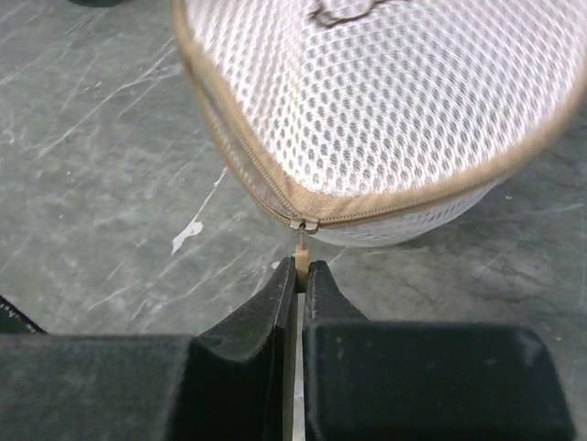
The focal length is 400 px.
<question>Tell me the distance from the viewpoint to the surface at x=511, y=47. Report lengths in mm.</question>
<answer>126 mm</answer>
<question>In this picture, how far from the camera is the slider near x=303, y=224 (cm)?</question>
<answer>13.1 cm</answer>
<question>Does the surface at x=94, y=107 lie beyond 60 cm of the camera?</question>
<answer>No</answer>
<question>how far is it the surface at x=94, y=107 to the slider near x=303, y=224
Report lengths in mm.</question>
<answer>366 mm</answer>
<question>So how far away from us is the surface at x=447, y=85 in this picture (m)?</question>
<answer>0.128 m</answer>
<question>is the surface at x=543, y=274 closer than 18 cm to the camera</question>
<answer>No</answer>
